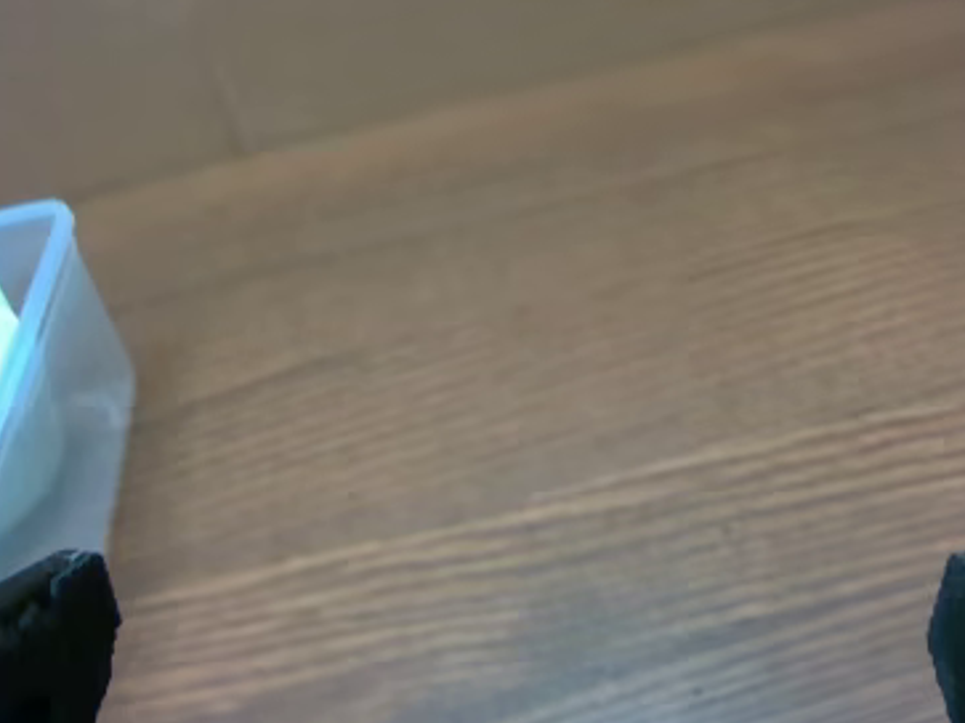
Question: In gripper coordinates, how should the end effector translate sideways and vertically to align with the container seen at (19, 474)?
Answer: In gripper coordinates, pointing the fingers straight at the container seen at (19, 474) calls for a shift of 17.2 cm left and 11.2 cm down.

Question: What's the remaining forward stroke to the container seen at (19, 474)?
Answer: The axial distance from the jaws to the container seen at (19, 474) is 17.0 cm.

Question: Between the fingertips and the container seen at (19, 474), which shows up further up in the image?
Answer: The container seen at (19, 474) is further up in the image.

